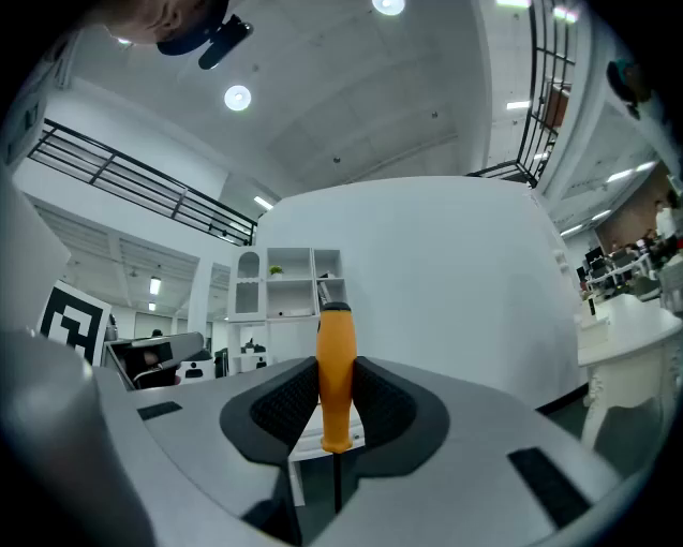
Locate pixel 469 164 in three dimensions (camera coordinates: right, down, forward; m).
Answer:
(4.843, -4.177, 4.547)

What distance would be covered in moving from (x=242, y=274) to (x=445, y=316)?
5.560ft

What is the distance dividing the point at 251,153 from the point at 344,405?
5408 mm

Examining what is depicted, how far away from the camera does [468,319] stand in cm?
106.5

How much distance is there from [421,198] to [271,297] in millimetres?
1827

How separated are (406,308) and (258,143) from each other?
17.577ft

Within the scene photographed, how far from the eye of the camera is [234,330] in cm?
107.7

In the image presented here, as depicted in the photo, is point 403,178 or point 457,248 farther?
point 403,178

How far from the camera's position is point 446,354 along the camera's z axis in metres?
1.065

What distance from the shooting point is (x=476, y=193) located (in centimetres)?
124.8

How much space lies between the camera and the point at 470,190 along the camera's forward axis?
128.8 cm

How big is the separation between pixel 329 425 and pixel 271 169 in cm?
566.7

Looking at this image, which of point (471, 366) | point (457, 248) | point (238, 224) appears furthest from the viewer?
point (238, 224)

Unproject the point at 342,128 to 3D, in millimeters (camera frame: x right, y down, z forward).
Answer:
(32, -4044, 3634)

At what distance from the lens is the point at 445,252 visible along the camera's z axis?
129.6 cm

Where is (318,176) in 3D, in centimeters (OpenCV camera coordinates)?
(-75.5, -327.7, 497.2)

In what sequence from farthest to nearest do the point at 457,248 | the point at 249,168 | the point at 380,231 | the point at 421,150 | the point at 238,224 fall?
1. the point at 421,150
2. the point at 249,168
3. the point at 238,224
4. the point at 380,231
5. the point at 457,248

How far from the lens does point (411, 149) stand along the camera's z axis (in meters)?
4.292

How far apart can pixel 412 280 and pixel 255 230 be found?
11.062 ft

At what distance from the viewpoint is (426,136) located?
3873 mm

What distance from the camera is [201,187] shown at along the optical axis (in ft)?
7.770

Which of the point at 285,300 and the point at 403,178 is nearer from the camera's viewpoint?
the point at 285,300
